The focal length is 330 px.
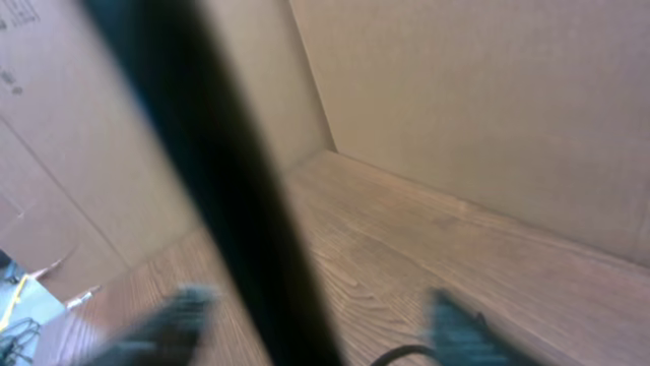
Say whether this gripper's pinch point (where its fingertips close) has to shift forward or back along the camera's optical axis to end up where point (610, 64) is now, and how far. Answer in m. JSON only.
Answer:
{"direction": "forward", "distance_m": 0.237}

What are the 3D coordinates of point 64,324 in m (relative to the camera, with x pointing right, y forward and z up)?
(-0.556, 0.704, -0.309)

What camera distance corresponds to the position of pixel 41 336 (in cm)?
69.7

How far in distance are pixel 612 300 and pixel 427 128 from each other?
0.35 meters

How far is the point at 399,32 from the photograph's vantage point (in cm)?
53.3

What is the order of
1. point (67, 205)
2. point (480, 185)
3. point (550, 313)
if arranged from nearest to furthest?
point (550, 313) → point (480, 185) → point (67, 205)

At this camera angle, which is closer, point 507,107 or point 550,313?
point 550,313

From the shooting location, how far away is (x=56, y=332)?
2.264 feet

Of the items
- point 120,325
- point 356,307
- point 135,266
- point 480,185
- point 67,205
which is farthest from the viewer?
point 135,266

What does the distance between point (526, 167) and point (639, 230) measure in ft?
0.46

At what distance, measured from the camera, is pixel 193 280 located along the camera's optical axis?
68.4cm

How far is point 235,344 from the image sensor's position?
1.680ft

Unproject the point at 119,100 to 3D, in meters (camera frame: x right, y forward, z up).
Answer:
(-0.426, 0.688, 0.171)

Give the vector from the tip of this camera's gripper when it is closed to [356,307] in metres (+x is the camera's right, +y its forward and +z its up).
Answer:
(0.053, 0.400, -0.155)

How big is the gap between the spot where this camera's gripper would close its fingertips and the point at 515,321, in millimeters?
411

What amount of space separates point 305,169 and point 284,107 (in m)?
0.18

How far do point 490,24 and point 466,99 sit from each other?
111mm

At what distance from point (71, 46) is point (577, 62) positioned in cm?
80.8

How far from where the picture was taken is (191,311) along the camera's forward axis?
0.257 ft

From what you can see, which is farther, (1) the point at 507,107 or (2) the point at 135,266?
(2) the point at 135,266

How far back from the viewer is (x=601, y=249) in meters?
0.44

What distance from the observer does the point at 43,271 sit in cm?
69.8

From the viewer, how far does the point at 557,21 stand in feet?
1.15

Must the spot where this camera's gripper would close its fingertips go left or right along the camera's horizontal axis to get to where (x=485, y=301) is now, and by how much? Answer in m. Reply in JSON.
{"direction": "right", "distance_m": 0.218}

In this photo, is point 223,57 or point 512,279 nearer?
point 512,279

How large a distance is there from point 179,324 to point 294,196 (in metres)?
0.76

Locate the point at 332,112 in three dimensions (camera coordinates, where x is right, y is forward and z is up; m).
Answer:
(0.027, 0.857, 0.180)
